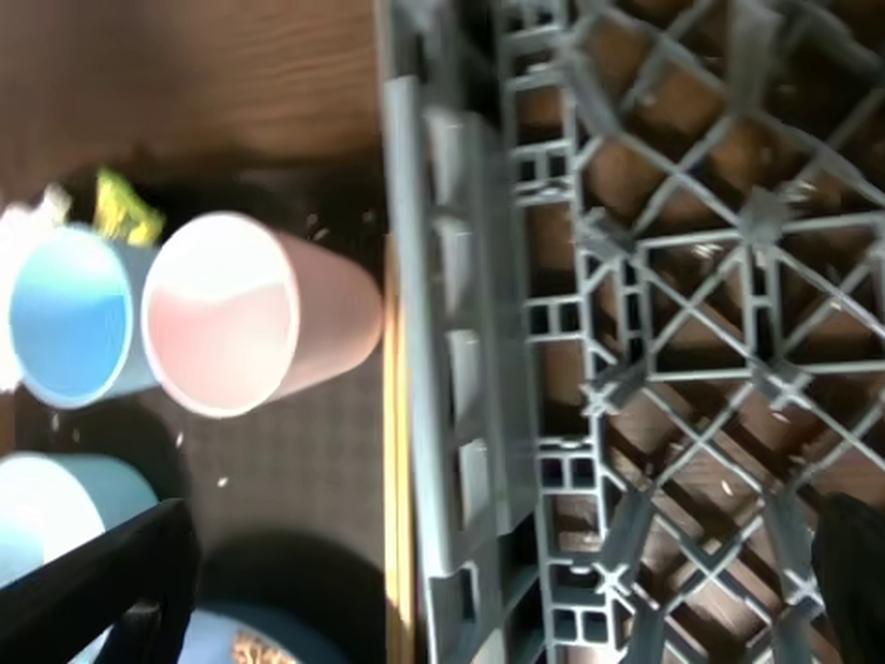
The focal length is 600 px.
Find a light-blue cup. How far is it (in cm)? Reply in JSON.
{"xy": [83, 273], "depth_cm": 27.8}
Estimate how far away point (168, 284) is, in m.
0.244
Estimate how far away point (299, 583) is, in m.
0.320
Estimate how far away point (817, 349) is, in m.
0.231
